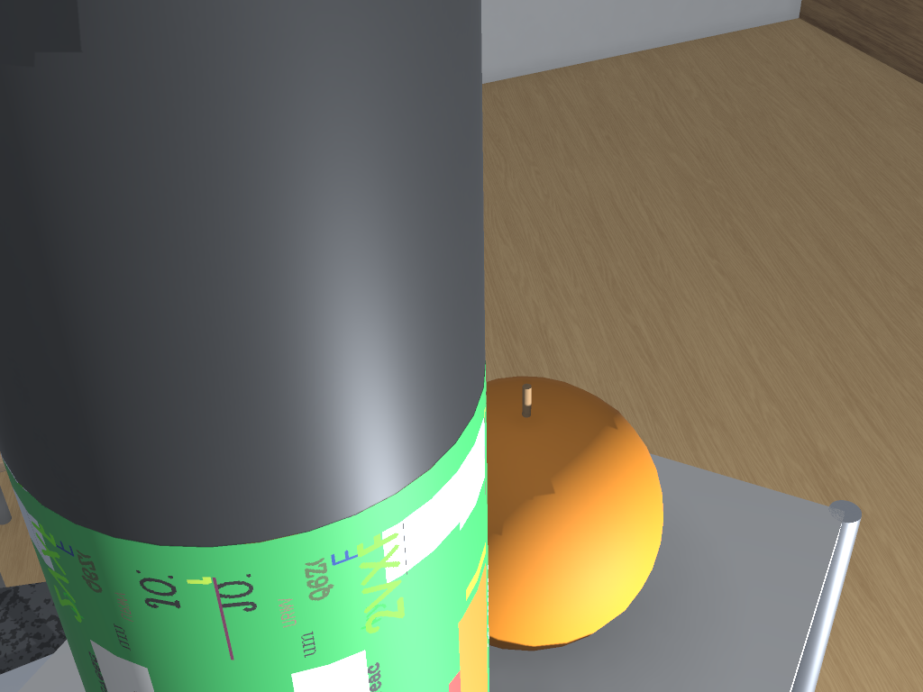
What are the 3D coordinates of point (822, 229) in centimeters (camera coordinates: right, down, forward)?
(89.8, -29.0, 283.6)

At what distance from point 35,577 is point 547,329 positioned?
116.5 centimetres

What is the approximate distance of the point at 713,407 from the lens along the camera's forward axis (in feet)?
7.549

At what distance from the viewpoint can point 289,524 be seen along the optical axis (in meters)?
0.175

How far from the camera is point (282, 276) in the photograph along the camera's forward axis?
0.149 meters

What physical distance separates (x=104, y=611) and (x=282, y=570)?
35mm

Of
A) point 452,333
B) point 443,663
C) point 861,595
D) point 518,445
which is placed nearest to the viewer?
point 452,333

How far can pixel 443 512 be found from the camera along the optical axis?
19.7 cm

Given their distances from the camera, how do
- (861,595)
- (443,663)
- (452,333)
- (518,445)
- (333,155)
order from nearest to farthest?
(333,155), (452,333), (443,663), (518,445), (861,595)

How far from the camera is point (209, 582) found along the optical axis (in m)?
0.179

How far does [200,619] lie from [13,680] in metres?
0.972

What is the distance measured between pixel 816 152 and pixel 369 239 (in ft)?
10.524

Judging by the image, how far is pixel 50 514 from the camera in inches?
7.16

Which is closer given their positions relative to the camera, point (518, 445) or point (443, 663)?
point (443, 663)

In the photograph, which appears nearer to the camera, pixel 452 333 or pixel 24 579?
pixel 452 333

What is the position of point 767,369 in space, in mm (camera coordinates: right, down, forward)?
(643, 50, 2395)

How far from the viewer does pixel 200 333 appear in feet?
0.494

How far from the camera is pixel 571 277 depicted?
8.826 feet

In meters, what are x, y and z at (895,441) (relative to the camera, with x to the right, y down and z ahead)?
(0.841, 0.186, 2.208)

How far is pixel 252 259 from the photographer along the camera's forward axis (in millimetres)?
146

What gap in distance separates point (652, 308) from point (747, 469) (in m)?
0.543

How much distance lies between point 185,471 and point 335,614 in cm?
4.1

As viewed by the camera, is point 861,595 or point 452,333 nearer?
point 452,333
